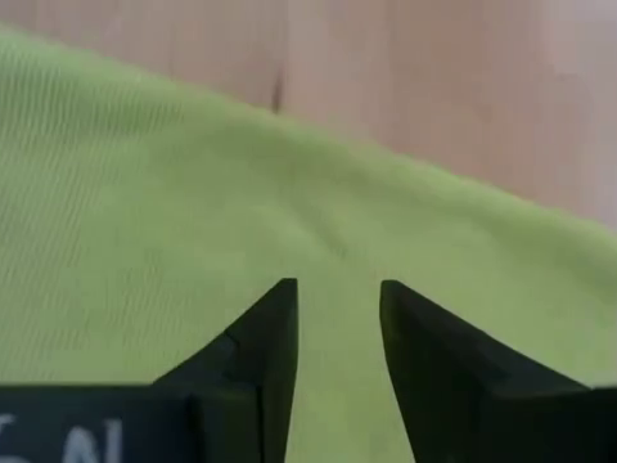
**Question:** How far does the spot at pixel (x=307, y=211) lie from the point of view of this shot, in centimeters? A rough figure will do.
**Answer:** 17 centimeters.

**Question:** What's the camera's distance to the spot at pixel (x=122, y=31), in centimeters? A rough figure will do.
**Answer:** Maybe 16 centimeters.

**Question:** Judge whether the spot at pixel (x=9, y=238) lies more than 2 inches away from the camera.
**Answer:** Yep

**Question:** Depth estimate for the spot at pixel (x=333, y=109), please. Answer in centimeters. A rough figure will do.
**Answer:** The depth is 18 centimeters.

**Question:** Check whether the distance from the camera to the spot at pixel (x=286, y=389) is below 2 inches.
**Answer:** Nope

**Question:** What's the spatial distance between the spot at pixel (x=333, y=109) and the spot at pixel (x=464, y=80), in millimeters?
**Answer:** Around 71 millimeters, point to point.

